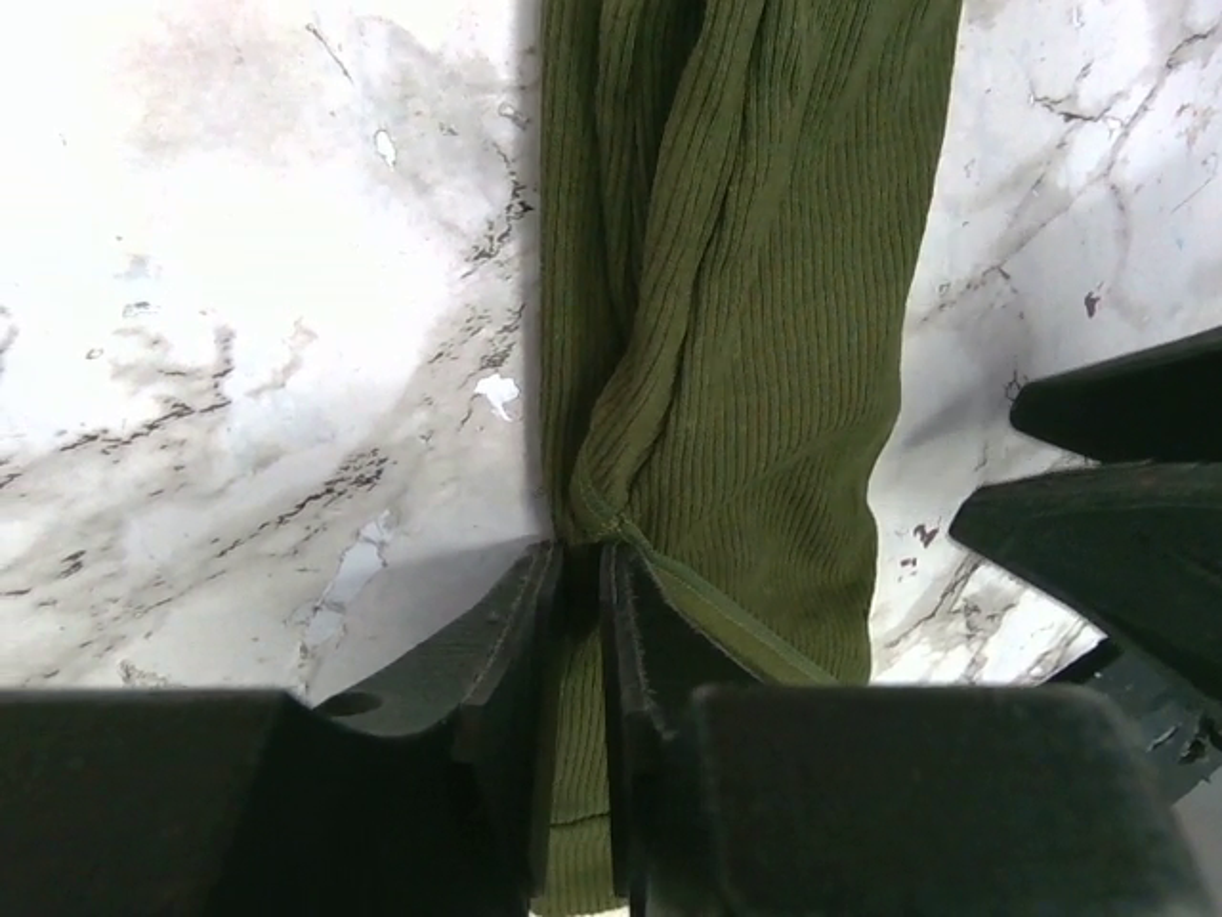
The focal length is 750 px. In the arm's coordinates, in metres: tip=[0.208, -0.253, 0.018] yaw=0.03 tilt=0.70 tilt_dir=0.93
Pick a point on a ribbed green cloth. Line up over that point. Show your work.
Ribbed green cloth: pixel (739, 148)
Going straight down, the gripper lands at: (583, 562)
Error right in the picture ≈ 0.028 m
Error up in the picture ≈ 0.076 m
Picture right, in the arm's axes = (cos(yaw), sin(yaw)) = (cos(0.03), sin(0.03)) = (1.000, 0.030)
Picture up, in the arm's axes = (-sin(yaw), cos(yaw)) = (-0.030, 1.000)
Move = error right × picture right + error up × picture up = 0.028 × (1.000, 0.030) + 0.076 × (-0.030, 1.000) = (0.026, 0.077) m
New position = tip + move = (0.208, -0.253) + (0.026, 0.077) = (0.234, -0.176) m
Distance to move = √(0.026² + 0.077²) = 0.081 m
Lined up before the move (within 0.02 m)? 0.081 ≥ 0.02, so no
